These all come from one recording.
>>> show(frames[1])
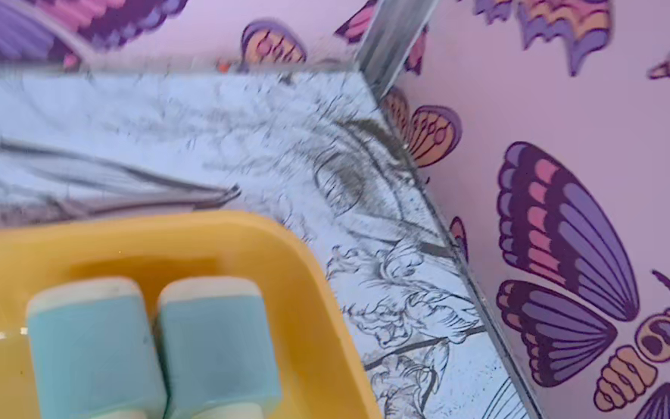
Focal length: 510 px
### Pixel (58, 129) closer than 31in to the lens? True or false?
true

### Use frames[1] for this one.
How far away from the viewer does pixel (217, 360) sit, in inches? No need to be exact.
Close to 9in.

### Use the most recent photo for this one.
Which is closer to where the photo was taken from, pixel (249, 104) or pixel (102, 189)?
The closer one is pixel (102, 189).

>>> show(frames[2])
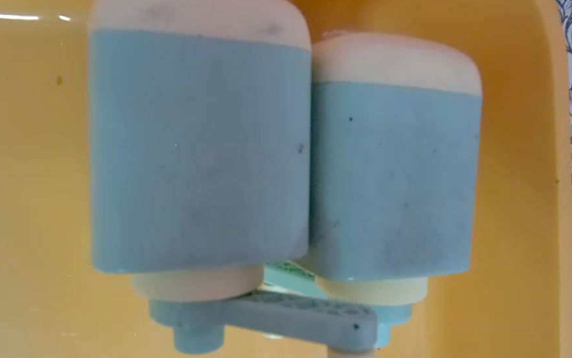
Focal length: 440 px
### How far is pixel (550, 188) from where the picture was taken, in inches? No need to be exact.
6in, roughly.

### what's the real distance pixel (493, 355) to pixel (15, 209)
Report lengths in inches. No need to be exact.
Close to 8in.

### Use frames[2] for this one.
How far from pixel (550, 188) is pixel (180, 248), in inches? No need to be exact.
I'd say 5in.

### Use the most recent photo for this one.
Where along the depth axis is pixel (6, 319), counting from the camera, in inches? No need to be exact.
The depth is 6in.

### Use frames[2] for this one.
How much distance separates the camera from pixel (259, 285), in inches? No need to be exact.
About 5in from the camera.

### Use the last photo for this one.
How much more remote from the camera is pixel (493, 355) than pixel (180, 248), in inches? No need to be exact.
3in, approximately.

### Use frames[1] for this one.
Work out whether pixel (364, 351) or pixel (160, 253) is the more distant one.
I think pixel (364, 351).

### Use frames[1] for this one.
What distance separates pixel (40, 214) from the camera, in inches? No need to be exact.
13in or so.

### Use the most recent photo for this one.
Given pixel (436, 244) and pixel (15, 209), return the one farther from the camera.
Pixel (15, 209) is farther.

